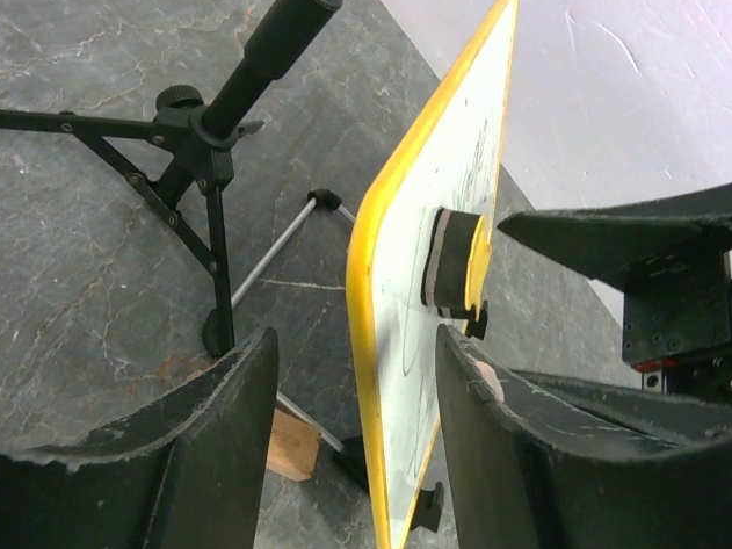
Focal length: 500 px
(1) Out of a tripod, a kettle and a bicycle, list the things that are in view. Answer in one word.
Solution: Tripod
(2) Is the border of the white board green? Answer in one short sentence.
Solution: No, the border of the board is yellow.
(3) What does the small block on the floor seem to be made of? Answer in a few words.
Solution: Light brown wood
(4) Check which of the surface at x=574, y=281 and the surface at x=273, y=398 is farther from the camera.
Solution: the surface at x=574, y=281
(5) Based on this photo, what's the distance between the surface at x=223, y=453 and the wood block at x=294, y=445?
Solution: 18 centimetres
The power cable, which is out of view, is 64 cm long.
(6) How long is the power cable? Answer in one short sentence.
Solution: The power cable is 64 cm long.
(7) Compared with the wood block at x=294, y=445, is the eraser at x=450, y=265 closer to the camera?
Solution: yes
